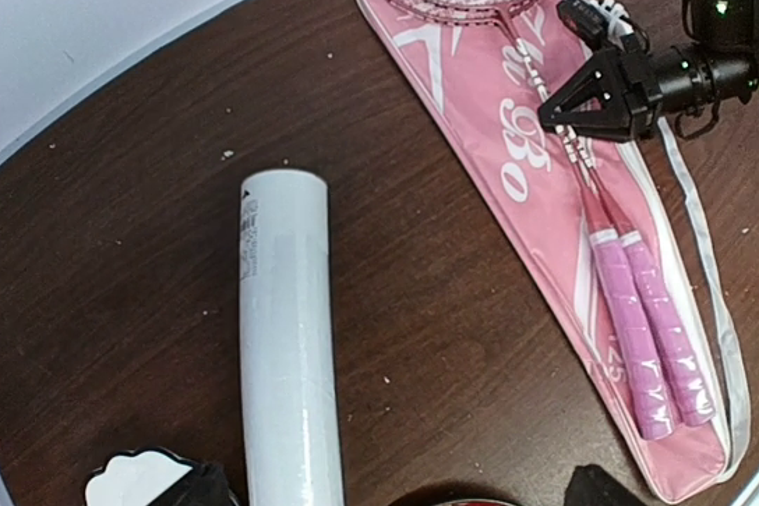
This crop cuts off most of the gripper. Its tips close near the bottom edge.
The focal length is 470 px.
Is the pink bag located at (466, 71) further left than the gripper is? Nope.
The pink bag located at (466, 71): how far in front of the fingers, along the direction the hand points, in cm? 39.3 centimetres.
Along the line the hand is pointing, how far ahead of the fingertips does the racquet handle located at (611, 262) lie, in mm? 265 millimetres.
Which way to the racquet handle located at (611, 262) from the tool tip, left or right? Right.
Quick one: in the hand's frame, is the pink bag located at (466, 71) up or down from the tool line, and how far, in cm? Up by 7.0 centimetres.
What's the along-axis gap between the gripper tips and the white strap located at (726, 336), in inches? 9.0 inches.
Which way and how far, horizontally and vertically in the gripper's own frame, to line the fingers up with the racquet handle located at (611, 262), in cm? Right by 17.8 centimetres, down by 7.0 centimetres.
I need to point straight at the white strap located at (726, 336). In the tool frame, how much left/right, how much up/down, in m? Right by 0.302 metres, down by 0.129 metres.
